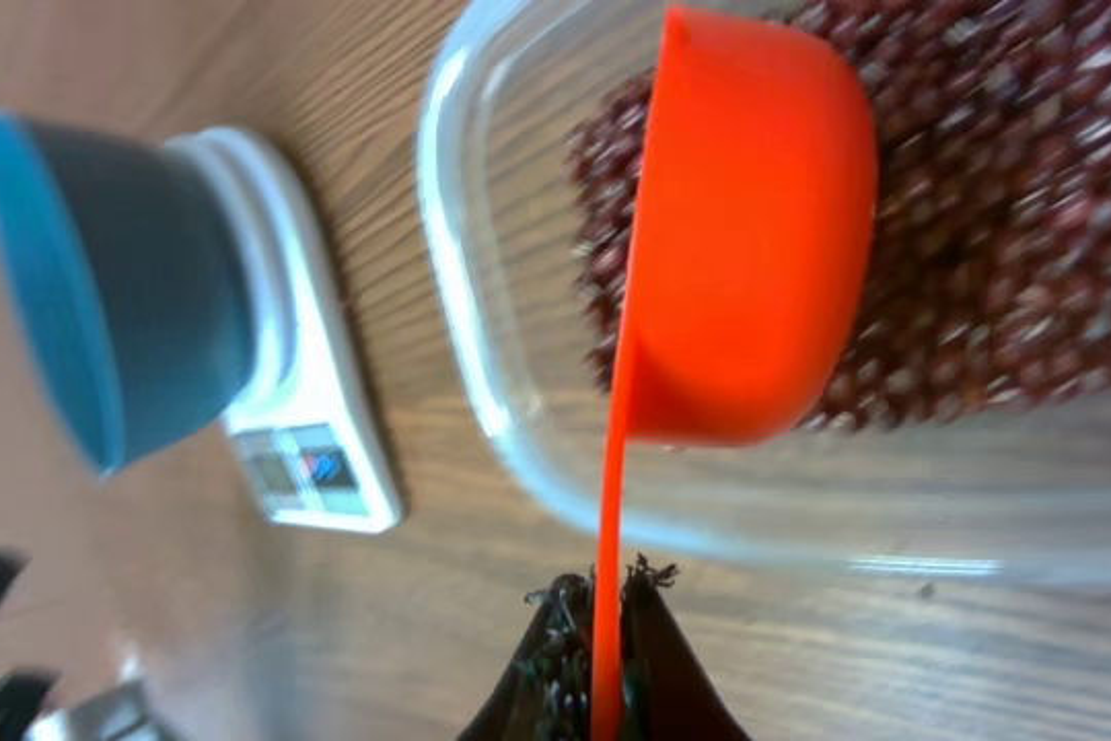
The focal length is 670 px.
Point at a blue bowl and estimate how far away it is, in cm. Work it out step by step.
Pixel: (116, 248)
Endpoints: (72, 131), (183, 436)
Size in pixels = √((183 − 72)² + (436 − 131)²) = 325 px
True size ≈ 13.5 cm
Depth = focal length × true size ÷ size in pixels = 670 × 13.5 ÷ 325 = 27.8 cm
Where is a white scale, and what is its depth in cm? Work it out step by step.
Pixel: (299, 418)
Endpoints: (213, 129), (331, 528)
Size in pixels = √((331 − 213)² + (528 − 129)²) = 416 px
True size ≈ 21.5 cm
Depth = focal length × true size ÷ size in pixels = 670 × 21.5 ÷ 416 = 34.6 cm
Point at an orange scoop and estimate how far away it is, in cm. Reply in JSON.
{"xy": [760, 145], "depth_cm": 9.7}
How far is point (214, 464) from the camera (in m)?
0.522
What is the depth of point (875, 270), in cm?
13.9
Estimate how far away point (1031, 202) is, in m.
0.122
